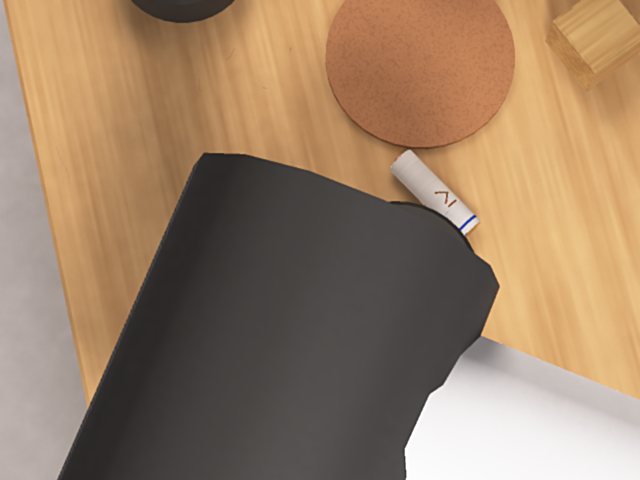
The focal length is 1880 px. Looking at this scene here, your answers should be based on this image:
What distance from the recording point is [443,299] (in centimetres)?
38.9

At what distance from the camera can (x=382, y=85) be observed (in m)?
0.93

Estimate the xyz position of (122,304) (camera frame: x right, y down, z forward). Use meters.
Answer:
(-0.096, 0.031, 0.913)

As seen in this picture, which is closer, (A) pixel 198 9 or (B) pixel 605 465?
(B) pixel 605 465

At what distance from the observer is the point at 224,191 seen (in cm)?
39.1

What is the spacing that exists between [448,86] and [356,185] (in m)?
0.07

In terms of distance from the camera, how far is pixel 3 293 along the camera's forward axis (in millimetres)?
1541

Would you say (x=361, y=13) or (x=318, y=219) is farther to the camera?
(x=361, y=13)

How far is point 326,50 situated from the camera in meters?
0.94

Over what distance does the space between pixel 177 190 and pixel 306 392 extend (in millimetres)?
559

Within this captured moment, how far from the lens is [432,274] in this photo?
1.264ft

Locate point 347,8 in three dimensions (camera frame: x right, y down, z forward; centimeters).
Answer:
(1.4, -11.6, 94.2)

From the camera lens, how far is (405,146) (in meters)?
0.93

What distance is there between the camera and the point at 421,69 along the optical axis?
935 mm

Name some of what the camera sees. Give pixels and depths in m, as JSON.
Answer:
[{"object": "battery", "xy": [433, 191], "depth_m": 0.911}, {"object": "block", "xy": [595, 39], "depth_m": 0.908}]

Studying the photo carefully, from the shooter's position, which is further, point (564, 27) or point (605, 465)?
point (564, 27)

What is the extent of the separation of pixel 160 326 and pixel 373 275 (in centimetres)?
4.5

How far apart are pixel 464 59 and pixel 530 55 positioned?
0.03 metres
